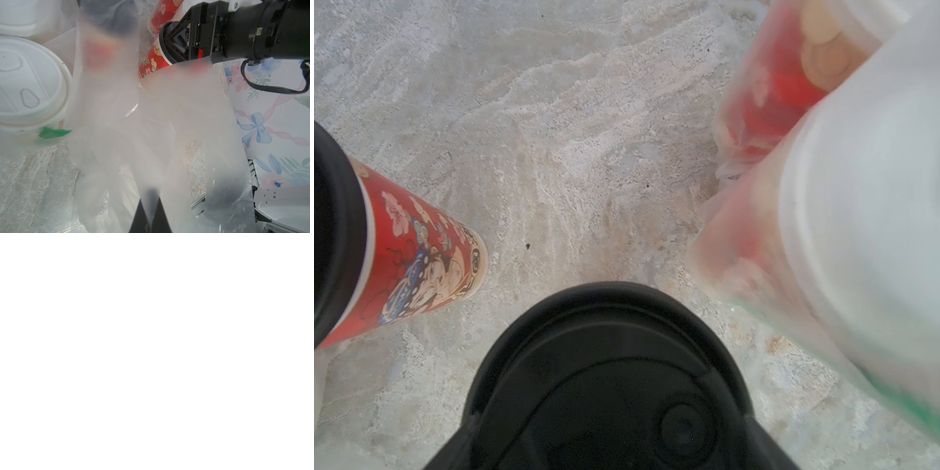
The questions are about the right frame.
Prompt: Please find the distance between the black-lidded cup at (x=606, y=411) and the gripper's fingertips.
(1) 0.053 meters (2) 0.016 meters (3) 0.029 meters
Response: (2)

